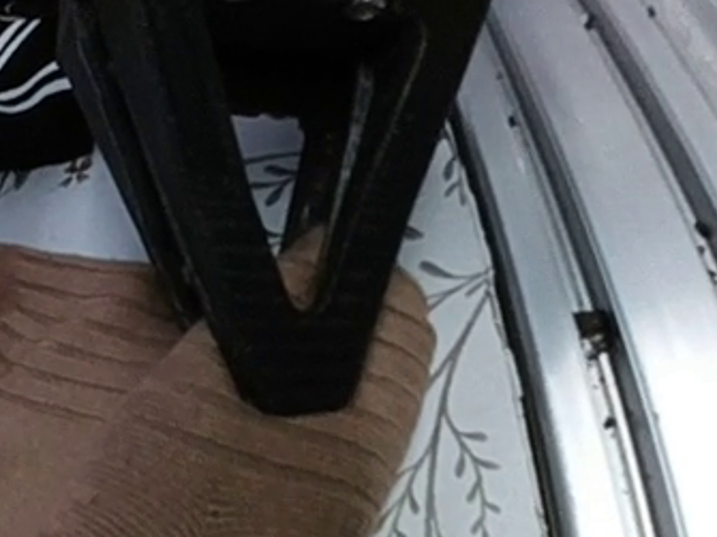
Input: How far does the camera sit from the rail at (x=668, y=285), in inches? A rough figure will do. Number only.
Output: 5
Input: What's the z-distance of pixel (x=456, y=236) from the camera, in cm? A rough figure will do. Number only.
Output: 15
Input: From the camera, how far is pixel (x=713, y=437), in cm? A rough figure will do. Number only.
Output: 12
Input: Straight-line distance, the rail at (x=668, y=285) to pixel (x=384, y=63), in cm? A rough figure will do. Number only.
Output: 7
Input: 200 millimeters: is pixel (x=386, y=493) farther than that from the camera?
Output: No.
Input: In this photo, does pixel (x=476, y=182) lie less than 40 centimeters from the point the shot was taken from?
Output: Yes.
